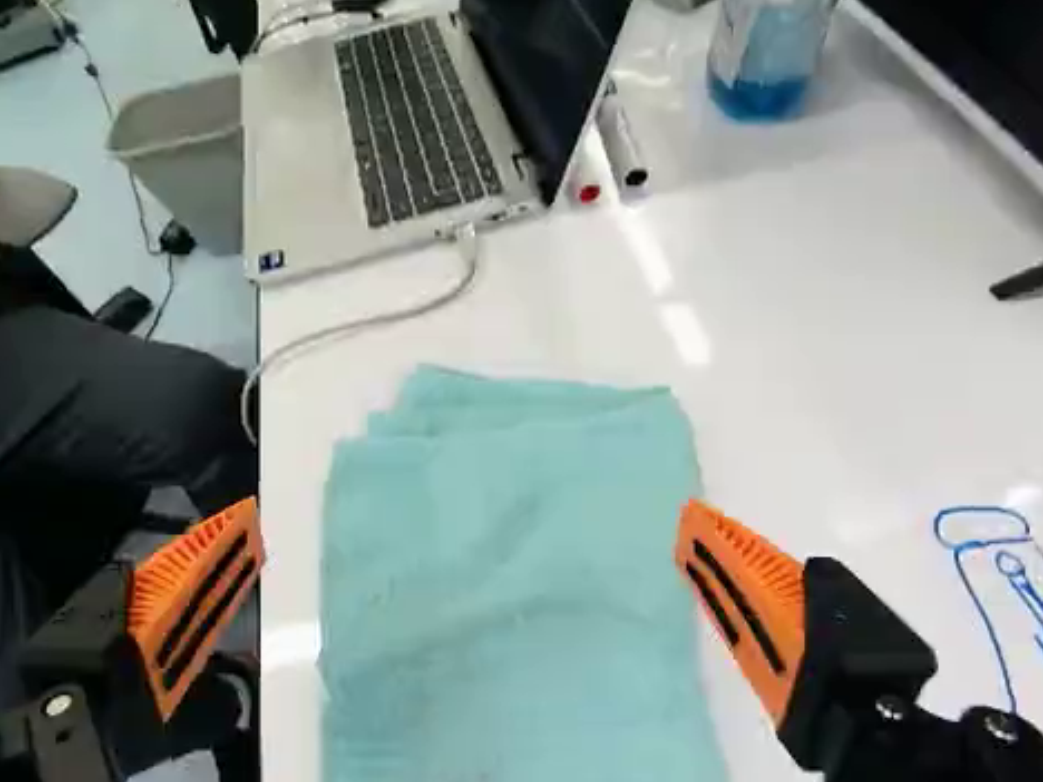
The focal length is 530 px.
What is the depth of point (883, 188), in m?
0.36
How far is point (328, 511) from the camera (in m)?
0.28
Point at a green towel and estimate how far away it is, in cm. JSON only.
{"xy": [524, 758], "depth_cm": 21.3}
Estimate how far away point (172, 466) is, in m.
0.56
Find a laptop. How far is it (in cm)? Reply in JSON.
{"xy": [406, 130], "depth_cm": 44.6}
